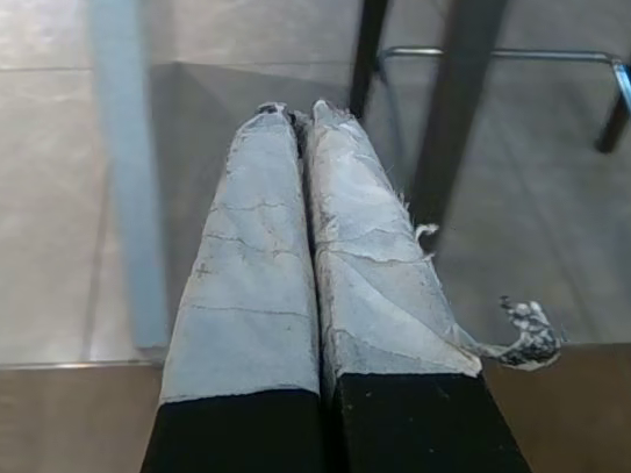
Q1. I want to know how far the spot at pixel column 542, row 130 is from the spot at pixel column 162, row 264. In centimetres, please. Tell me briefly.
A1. About 69.9 cm apart.

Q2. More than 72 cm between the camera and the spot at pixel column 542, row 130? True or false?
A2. true

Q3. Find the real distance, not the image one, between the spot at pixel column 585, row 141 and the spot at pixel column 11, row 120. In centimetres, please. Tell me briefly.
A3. Close to 88.6 cm.

